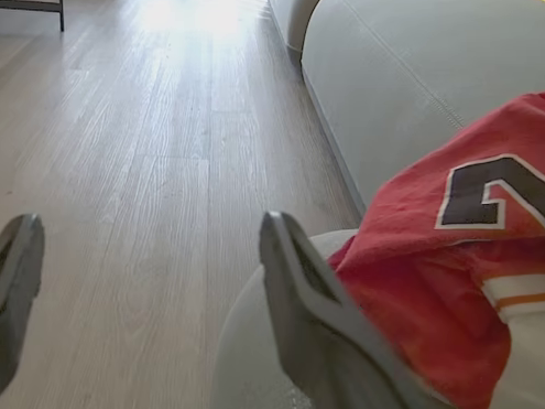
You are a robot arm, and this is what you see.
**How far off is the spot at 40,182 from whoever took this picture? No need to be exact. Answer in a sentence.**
That's 115 cm.

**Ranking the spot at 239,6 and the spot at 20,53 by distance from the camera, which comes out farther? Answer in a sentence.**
The spot at 239,6 is deeper.

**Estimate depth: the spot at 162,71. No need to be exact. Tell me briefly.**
Somewhere near 188 cm.

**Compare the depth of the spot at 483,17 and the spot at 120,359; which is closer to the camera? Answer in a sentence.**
The spot at 120,359 is nearer the lens.

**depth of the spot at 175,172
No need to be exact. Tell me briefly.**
Close to 127 cm.

